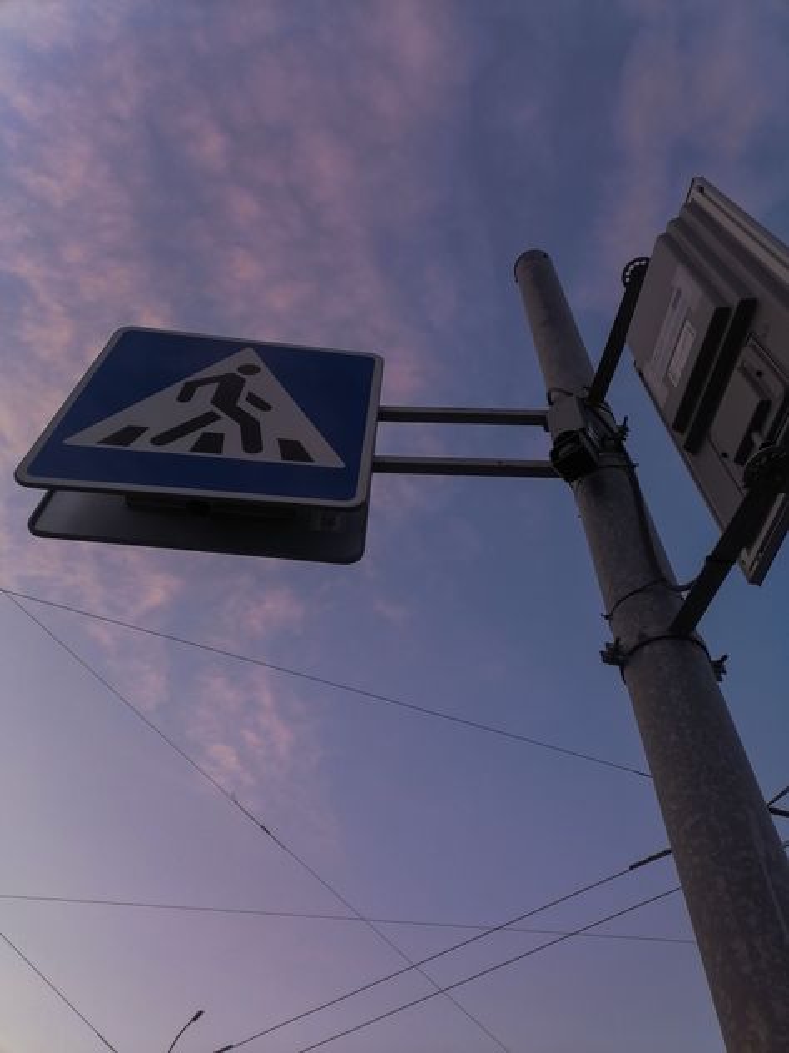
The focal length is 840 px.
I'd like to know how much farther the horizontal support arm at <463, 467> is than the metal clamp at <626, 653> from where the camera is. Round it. 0.4 metres
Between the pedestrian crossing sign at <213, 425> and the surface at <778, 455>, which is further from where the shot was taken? the pedestrian crossing sign at <213, 425>
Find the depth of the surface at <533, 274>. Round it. 2.2 metres
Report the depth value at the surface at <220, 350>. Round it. 2.0 metres
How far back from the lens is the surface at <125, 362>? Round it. 1.9 metres
